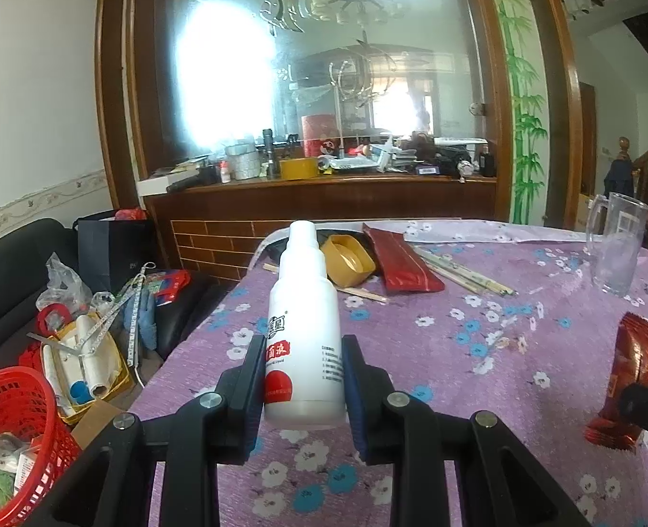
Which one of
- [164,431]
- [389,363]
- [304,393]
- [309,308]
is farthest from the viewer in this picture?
[389,363]

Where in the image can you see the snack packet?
(631, 373)

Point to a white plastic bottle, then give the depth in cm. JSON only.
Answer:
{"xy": [301, 330], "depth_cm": 10.5}

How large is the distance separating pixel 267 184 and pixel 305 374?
748 mm

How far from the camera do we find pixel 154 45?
0.82 m

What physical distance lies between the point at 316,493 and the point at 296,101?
0.98 m

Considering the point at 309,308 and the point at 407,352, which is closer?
the point at 309,308

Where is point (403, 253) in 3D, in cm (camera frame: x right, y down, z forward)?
(11.4, -1.5, 41.4)

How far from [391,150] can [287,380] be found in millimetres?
748

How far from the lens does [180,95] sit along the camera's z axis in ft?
3.22

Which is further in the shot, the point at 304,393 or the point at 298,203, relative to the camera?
the point at 298,203

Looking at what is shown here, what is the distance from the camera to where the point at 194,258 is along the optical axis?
1.01 m

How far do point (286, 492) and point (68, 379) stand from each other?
737mm

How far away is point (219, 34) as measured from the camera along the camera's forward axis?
814mm

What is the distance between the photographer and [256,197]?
31.89 inches

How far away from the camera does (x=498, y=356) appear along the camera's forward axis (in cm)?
23.6

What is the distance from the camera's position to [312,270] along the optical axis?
0.419ft

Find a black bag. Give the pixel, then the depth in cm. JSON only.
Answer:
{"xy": [111, 254], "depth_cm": 81.9}

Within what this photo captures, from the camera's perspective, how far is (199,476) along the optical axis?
47 millimetres

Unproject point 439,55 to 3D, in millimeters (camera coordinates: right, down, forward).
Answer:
(368, -639, 690)
